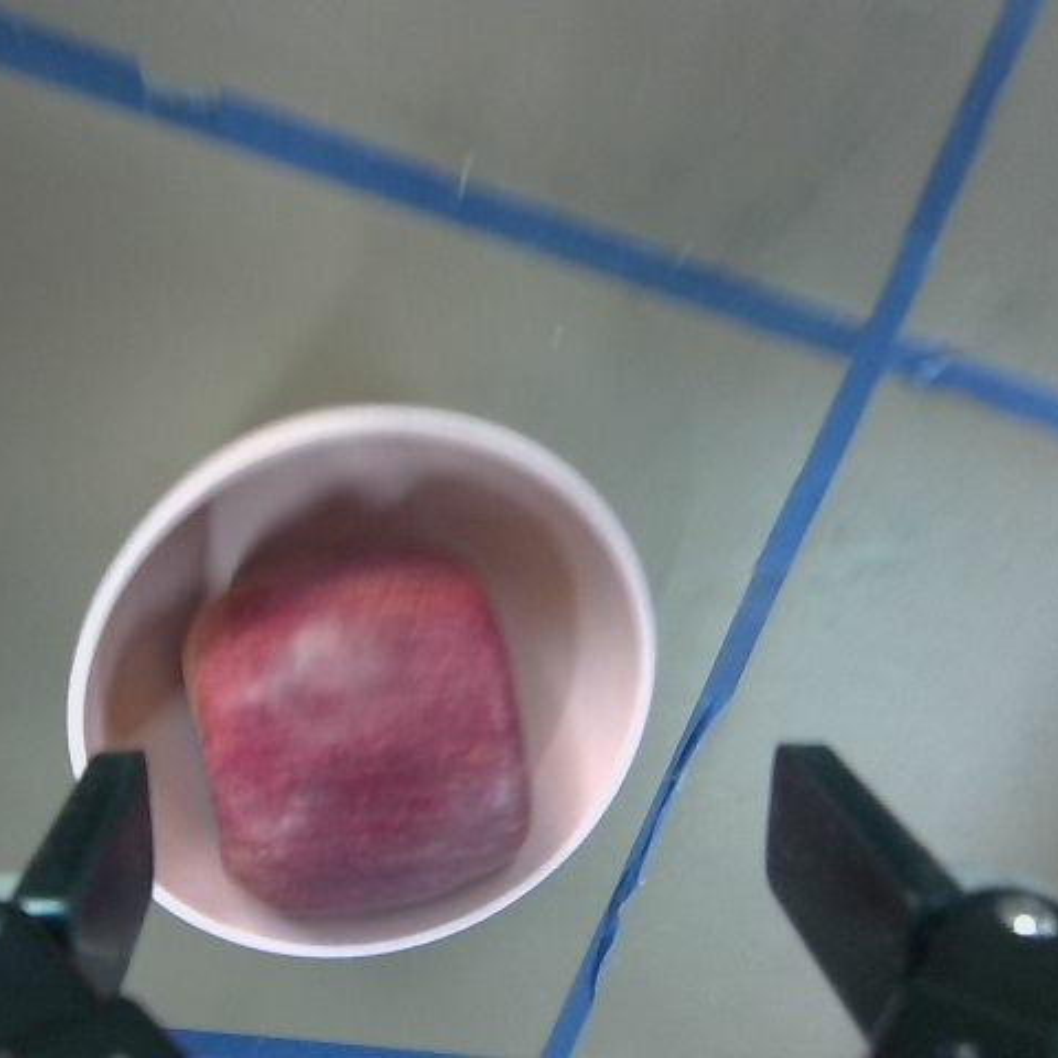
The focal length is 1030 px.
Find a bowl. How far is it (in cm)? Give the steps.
Location: (455, 483)
Opposite edges: (220, 449), (511, 902)
Apparent span = sqrt((511 - 220)^2 + (902 - 449)^2) = 538 px
True span: about 11.9 cm
Distance = focal length * true span / apparent span = 1030 * 11.9 / 538 = 22.8 cm
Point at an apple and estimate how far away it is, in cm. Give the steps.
Location: (347, 677)
Opposite edges: (206, 763), (515, 699)
Apparent span = sqrt((515 - 206)^2 + (763 - 699)^2) = 316 px
True span: about 6.2 cm
Distance = focal length * true span / apparent span = 1030 * 6.2 / 316 = 20.2 cm
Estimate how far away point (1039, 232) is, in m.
0.26
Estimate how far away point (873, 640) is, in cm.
29.4
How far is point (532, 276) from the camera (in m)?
0.24
